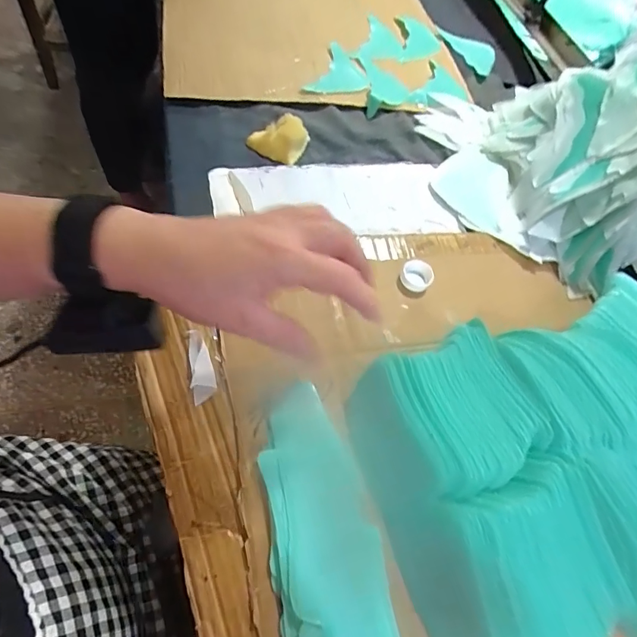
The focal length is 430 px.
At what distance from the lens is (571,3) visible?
0.787 metres

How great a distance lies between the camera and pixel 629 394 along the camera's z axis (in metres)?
0.375

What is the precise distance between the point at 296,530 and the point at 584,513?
0.694 ft

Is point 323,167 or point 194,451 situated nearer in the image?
point 194,451

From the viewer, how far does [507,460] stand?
13.07 inches

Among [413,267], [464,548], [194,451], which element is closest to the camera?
[464,548]

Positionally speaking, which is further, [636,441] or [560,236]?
[560,236]

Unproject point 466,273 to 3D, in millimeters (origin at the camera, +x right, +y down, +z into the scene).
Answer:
(159, -49, 481)

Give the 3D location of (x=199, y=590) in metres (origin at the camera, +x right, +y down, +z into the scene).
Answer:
(-0.086, 0.196, 0.297)

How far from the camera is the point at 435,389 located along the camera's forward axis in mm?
353

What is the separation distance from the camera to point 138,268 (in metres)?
0.245

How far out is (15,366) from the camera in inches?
41.17

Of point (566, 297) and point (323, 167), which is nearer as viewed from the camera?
point (566, 297)

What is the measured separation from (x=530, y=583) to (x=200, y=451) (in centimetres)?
25.9

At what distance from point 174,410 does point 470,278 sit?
333mm

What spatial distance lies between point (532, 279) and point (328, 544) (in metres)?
0.362

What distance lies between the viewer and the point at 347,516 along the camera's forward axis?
314mm

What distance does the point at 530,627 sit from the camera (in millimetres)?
282

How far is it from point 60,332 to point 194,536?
0.588 ft

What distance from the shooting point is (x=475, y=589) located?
0.294m

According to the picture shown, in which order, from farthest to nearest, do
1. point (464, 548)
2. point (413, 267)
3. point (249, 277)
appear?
1. point (413, 267)
2. point (464, 548)
3. point (249, 277)

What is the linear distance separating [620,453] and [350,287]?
260 mm

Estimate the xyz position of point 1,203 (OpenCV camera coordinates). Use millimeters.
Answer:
(-185, -67, 246)
